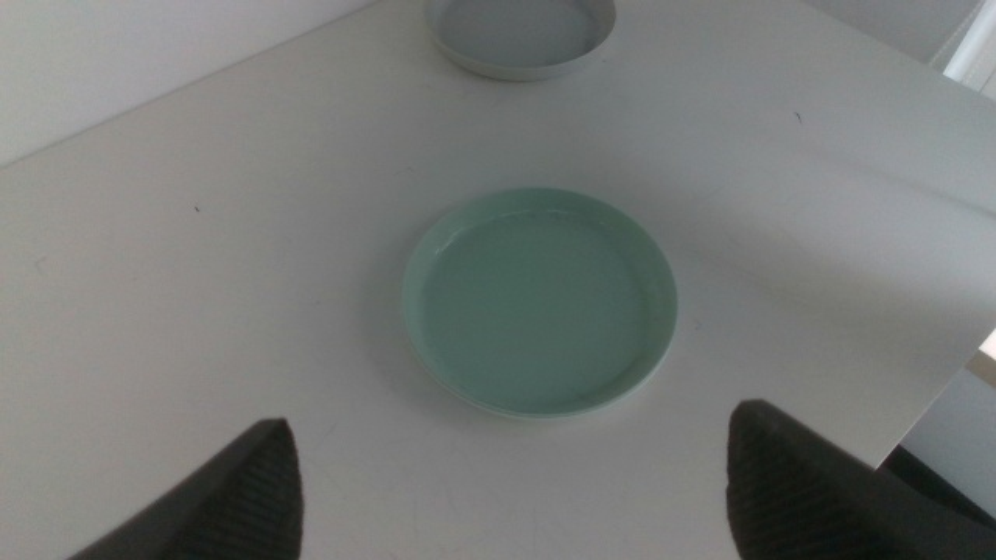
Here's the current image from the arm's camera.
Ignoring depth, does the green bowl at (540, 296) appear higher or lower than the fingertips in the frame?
higher
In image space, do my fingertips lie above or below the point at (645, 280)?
below
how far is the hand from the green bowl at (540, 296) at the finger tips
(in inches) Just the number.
14.5
